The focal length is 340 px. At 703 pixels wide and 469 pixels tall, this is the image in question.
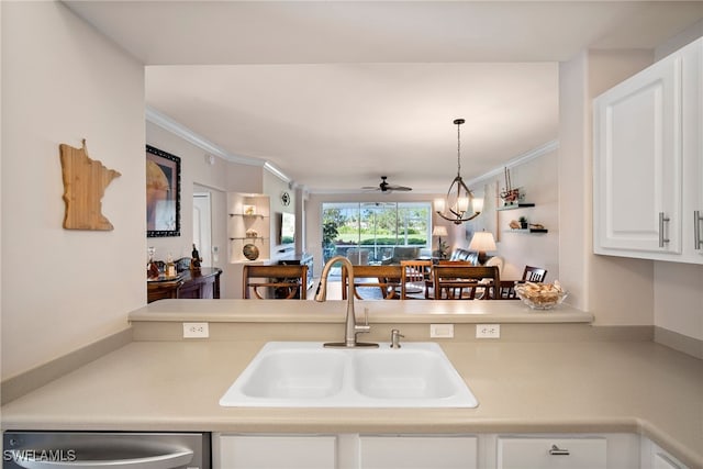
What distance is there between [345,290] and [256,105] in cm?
188

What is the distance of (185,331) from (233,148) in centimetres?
357

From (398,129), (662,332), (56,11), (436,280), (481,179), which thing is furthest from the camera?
(481,179)

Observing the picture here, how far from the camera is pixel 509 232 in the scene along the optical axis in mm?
5762

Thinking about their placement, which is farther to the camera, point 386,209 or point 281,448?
point 386,209

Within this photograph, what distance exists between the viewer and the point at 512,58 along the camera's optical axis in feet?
5.57

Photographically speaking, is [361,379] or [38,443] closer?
[38,443]

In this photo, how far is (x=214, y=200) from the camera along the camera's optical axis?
4.82m

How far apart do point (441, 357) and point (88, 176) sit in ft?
5.26

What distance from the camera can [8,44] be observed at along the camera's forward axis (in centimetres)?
104

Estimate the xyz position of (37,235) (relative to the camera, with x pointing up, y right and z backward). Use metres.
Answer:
(0.00, -1.06, -1.14)

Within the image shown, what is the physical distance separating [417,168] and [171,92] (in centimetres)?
436

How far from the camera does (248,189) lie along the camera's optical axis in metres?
5.20

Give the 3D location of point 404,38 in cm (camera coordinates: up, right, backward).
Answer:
(89, 24, -153)

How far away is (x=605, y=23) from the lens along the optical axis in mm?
1432

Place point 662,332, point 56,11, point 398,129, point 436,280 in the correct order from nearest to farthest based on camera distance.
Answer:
1. point 56,11
2. point 662,332
3. point 436,280
4. point 398,129

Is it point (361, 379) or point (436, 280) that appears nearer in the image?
point (361, 379)

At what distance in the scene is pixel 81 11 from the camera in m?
1.32

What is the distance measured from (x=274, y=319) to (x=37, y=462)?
33.7 inches

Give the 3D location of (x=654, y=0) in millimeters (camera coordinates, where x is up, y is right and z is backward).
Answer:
(910, 1177, -1312)

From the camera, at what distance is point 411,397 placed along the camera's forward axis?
1.42 m

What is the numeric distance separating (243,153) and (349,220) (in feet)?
16.2

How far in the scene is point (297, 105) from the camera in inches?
121
